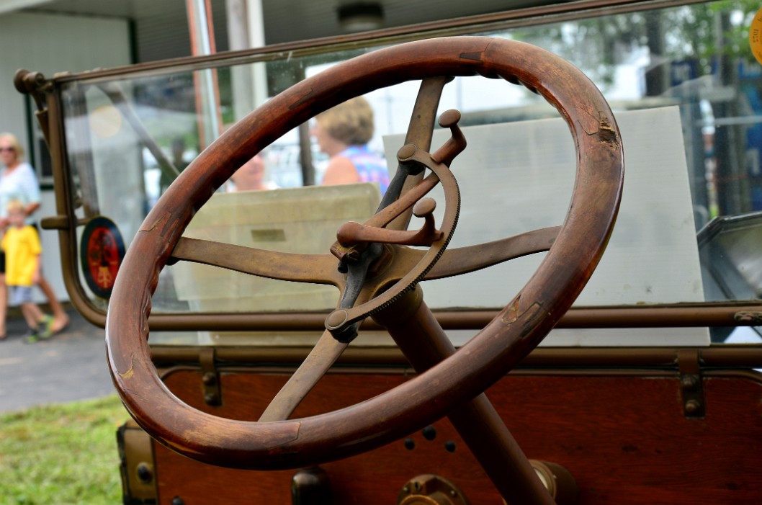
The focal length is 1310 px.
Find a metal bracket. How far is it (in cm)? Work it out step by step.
Location: (691, 383)
Edge pixels: (686, 349), (696, 418)
Apparent span = sqrt((696 - 686)**2 + (418 - 349)**2) = 70 px
True span ~ 6.8 cm
Depth = focal length * true span / apparent span = 1310 * 6.8 / 70 = 127.3 cm
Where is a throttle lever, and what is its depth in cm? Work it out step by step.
Location: (454, 140)
Edge pixels: (447, 166), (454, 109)
Apparent span = sqrt((454 - 447)**2 + (166 - 109)**2) = 57 px
True span ~ 4.6 cm
Depth = focal length * true span / apparent span = 1310 * 4.6 / 57 = 105.7 cm
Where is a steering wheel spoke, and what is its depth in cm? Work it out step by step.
Location: (259, 261)
Edge pixels: (173, 249), (340, 274)
Apparent span = sqrt((340 - 173)**2 + (274 - 249)**2) = 169 px
True span ~ 14.3 cm
Depth = focal length * true span / apparent span = 1310 * 14.3 / 169 = 110.8 cm
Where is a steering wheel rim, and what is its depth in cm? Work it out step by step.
Location: (441, 375)
Edge pixels: (132, 413), (608, 109)
Apparent span = sqrt((608 - 132)**2 + (413 - 109)**2) = 565 px
True span ~ 42.9 cm
Depth = focal length * true span / apparent span = 1310 * 42.9 / 565 = 99.5 cm
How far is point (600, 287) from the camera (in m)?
1.358
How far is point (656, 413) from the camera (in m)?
1.280
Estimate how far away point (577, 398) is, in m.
1.317
